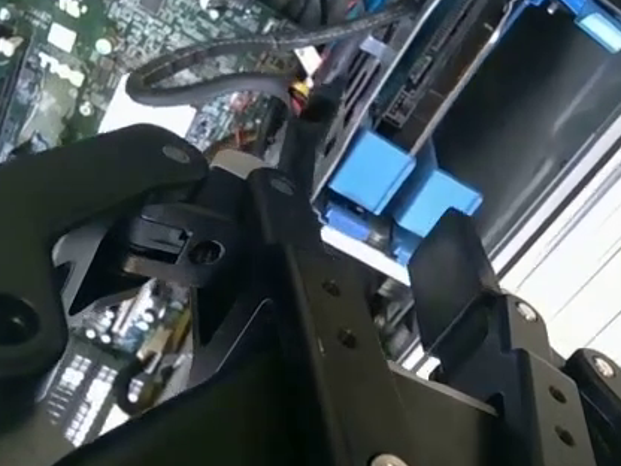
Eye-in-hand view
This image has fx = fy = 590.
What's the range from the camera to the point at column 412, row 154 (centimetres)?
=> 21.3
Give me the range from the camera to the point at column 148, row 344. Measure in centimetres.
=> 43.2
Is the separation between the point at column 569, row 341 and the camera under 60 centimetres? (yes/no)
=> yes
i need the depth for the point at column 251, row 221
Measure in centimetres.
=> 11.0
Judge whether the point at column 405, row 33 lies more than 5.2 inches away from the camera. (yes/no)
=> yes
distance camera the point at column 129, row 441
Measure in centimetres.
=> 6.6
